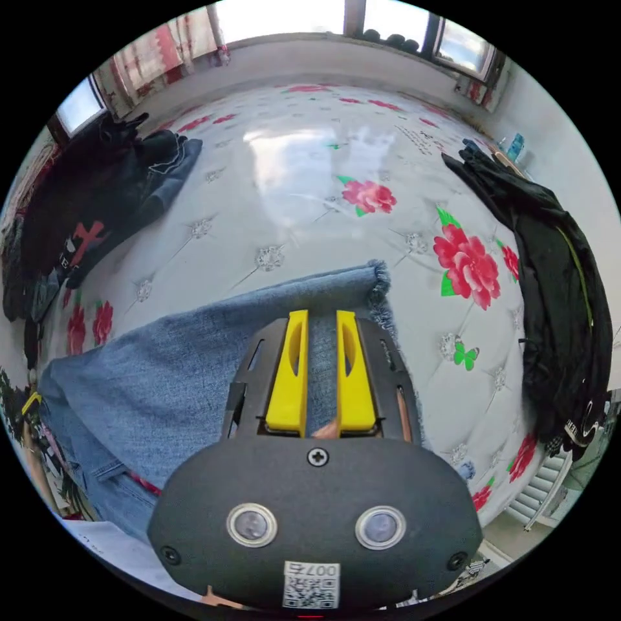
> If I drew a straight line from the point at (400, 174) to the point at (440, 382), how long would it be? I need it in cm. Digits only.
44.8
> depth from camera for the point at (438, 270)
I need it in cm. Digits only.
26.2
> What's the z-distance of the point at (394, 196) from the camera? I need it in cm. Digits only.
30.0
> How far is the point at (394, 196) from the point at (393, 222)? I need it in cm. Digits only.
8.1
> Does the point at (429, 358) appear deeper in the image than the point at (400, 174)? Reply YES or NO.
NO.
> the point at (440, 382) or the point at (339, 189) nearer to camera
point at (440, 382)
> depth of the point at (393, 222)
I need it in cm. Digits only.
28.3
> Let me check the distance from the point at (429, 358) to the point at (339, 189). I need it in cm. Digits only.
33.7
